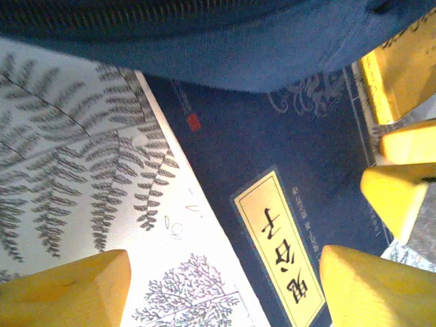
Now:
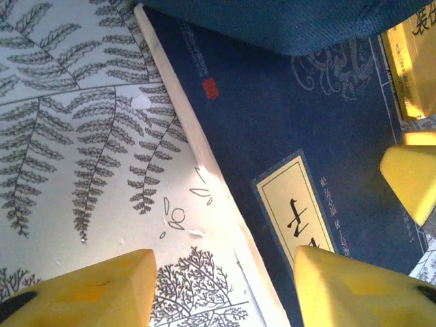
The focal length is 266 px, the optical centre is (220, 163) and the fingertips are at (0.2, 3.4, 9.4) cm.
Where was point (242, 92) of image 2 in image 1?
[222, 122]
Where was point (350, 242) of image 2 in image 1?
[319, 240]
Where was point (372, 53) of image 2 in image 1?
[343, 71]
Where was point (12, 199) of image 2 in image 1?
[45, 230]
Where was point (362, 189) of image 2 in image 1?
[332, 194]
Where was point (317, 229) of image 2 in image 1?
[288, 232]
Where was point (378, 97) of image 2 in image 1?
[348, 110]
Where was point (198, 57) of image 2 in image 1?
[183, 97]
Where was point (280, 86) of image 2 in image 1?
[256, 112]
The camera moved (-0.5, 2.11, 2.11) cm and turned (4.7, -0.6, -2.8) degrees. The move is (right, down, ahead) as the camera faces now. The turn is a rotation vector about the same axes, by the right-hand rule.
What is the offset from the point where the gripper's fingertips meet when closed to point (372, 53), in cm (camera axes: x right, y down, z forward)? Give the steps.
Same point in image 1: (343, 71)
Lens distortion: small
Without the rotation = (343, 71) rotated by (-4.7, 0.6, 2.8) degrees = (347, 100)
Shift in y = 100 - 53 = 47 px
Pixels from centre = 100 - 163 = -63 px
Depth = (focal length × move down - pixels from centre × move ahead) / shift = (266 × 2.11 - (-63) × 2.11) / 47 = (561.26 - (-132.93)) / 47 = 694.19 / 47 = 14.8 cm
Right of the camera ≈ 8.6 cm
Down from the camera ≈ -6.2 cm
From the fingertips = (right, down, depth) - fingertips = (8.6, -6.2, 14.8) - (0.2, 3.4, 9.4) = (8.4, -9.6, 5.4) cm
Would closing now pinch that exact spot? no
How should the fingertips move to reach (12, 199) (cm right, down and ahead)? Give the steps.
Same point in image 1: (45, 230)
Lens distortion: small
Without the rotation = (45, 230) rotated by (-4.7, 0.6, 2.8) degrees = (41, 244)
Shift in y = 244 - 199 = 45 px
Pixels from centre = 244 - 163 = 81 px
Depth = (focal length × move down - pixels from centre × move ahead) / shift = (266 × 2.11 - 81 × 2.11) / 45 = (561.26 - 170.91) / 45 = 390.35 / 45 = 8.7 cm
Right of the camera = (x - centre x) × depth / focal length = (12 - 220) × 8.7 / 266 = -6.8 cm
Down from the camera = (y - centre y) × depth / focal length = (199 - 163) × 8.7 / 266 = 1.2 cm
From the fingertips = (right, down, depth) - fingertips = (-6.8, 1.2, 8.7) - (0.2, 3.4, 9.4) = (-7.0, -2.2, -0.7) cm
Would closing now pinch that exact spot? no
